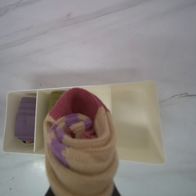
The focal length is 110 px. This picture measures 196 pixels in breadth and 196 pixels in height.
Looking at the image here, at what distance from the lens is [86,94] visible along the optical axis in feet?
0.317

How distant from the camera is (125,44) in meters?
0.283

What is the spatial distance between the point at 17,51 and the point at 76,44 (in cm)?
18.9

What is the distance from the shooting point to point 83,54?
0.291 m

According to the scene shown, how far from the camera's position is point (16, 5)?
33.5 centimetres

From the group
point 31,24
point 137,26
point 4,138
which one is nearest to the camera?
point 4,138

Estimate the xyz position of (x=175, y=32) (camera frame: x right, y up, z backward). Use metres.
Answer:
(0.167, 0.136, -0.275)

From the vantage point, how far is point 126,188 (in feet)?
0.809

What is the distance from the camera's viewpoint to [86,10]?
306mm

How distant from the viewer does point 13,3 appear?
13.30 inches

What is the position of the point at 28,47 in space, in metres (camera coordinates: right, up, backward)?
(-0.209, 0.144, -0.311)

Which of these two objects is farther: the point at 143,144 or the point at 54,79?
the point at 54,79

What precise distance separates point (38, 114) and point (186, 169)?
0.967 feet

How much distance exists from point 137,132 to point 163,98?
8.4 cm

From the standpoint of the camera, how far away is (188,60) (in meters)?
0.265

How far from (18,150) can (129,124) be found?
0.776ft

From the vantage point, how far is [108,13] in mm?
297

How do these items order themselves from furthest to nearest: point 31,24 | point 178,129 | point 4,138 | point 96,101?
point 31,24, point 178,129, point 4,138, point 96,101

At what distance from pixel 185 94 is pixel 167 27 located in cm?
14.5

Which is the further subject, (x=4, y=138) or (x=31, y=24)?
(x=31, y=24)

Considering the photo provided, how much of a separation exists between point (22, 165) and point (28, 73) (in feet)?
0.747

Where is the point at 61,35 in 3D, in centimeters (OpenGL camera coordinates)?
(-10.3, 16.6, -30.4)

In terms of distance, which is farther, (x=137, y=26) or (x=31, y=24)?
(x=31, y=24)
